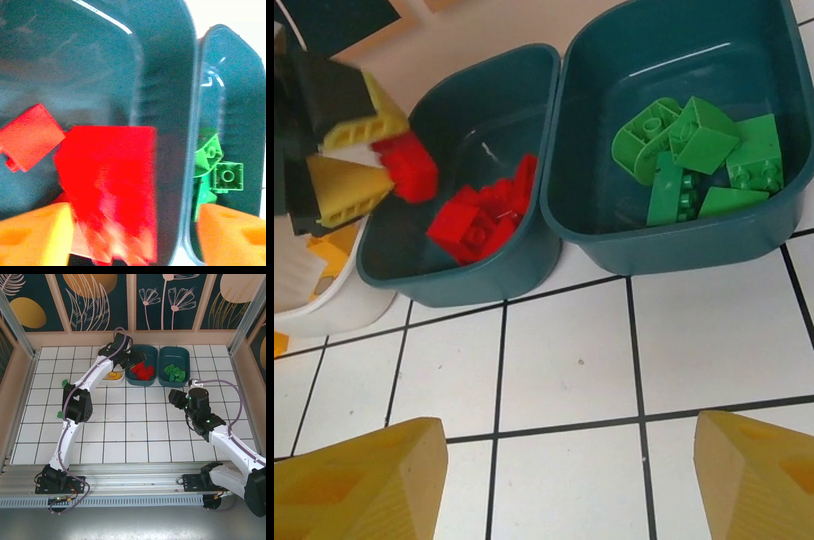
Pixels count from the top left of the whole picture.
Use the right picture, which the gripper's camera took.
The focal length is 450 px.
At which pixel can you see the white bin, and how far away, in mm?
(277, 297), 455 mm

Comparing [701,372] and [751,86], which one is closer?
[701,372]

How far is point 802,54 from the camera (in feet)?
0.832

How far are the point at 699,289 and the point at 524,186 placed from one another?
15.7 centimetres

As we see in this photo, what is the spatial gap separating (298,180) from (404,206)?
110 mm

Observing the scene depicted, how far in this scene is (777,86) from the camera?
0.315m

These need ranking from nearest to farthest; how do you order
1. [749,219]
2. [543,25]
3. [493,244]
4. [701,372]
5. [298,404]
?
[749,219]
[701,372]
[493,244]
[298,404]
[543,25]

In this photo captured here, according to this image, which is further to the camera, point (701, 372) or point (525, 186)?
point (525, 186)

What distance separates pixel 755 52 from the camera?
35.3 cm

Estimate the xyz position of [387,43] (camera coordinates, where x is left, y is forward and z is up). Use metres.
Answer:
(0.170, 0.485, 0.245)

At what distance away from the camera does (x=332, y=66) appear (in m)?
0.263

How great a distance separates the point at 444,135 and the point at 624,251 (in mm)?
283

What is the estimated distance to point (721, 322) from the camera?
0.864 feet

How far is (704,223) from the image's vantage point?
226 millimetres

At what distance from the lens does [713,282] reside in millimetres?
278

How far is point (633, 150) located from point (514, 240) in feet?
0.370

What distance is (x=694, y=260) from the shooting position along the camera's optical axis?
0.268 m

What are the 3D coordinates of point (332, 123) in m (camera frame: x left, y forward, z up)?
(0.115, 0.246, 0.080)
